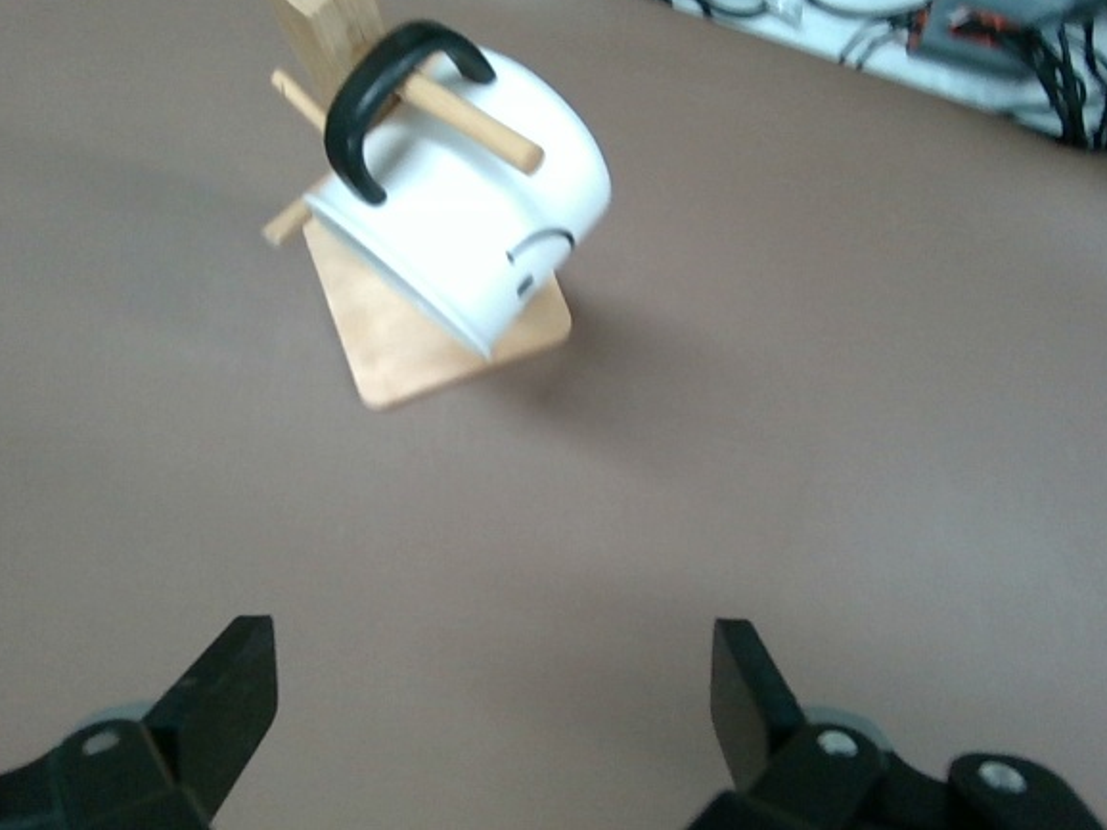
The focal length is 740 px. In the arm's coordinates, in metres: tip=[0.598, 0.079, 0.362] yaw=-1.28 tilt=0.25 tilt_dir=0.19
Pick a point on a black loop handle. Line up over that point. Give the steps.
Black loop handle: pixel (412, 43)
Spot straight below the gripper: (515, 551)
Gap right in the image ≈ -0.025 m
Gap up in the image ≈ 0.174 m
Image right, in the arm's axes = (cos(yaw), sin(yaw)) = (cos(-1.28), sin(-1.28)) = (0.287, -0.958)
Image up, in the arm's axes = (-sin(yaw), cos(yaw)) = (0.958, 0.287)
Move = gap right × image right + gap up × image up = -0.025 × (0.287, -0.958) + 0.174 × (0.958, 0.287) = (0.160, 0.074) m
New position = tip + move = (0.598, 0.079) + (0.160, 0.074) = (0.758, 0.153) m
Distance to move = √(0.160² + 0.074²) = 0.176 m
Lined up already (within 0.02 m)? 0.176 ≥ 0.02, so no
